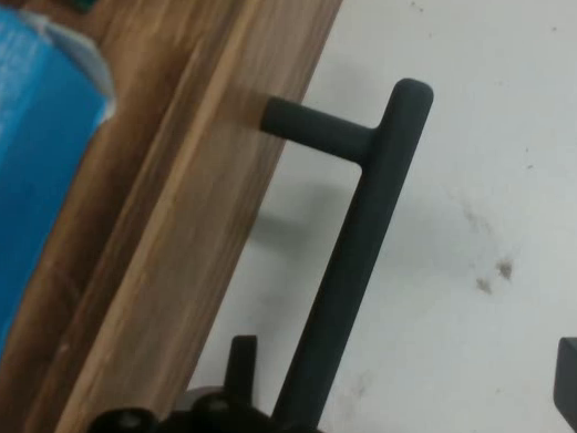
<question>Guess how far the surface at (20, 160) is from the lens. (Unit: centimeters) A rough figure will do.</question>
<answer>13 cm.</answer>
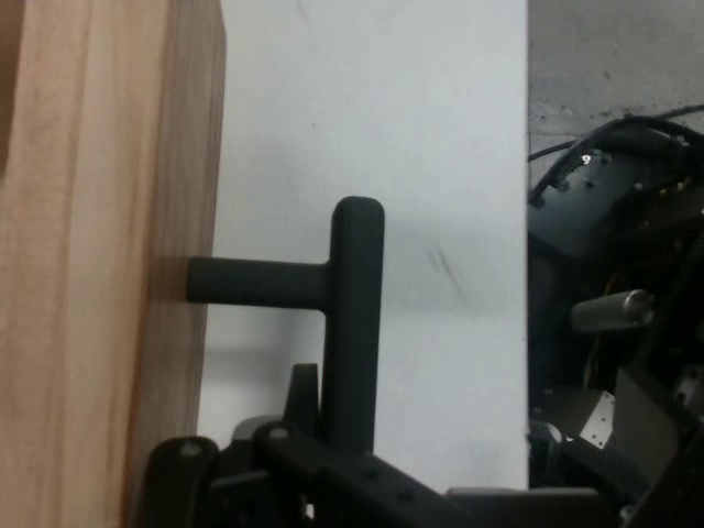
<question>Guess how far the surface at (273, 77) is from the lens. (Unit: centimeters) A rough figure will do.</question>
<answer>27 cm.</answer>
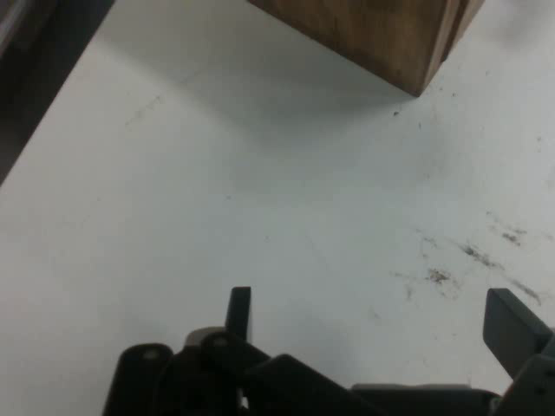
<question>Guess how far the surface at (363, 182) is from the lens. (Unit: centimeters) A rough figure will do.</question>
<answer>31 cm.</answer>
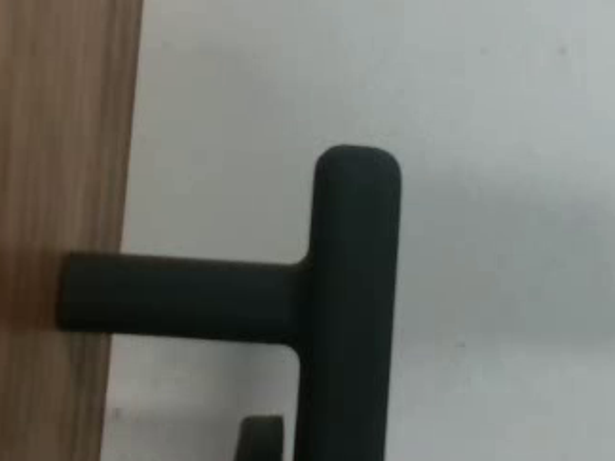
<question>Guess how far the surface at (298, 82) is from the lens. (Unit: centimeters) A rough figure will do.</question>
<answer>27 cm.</answer>
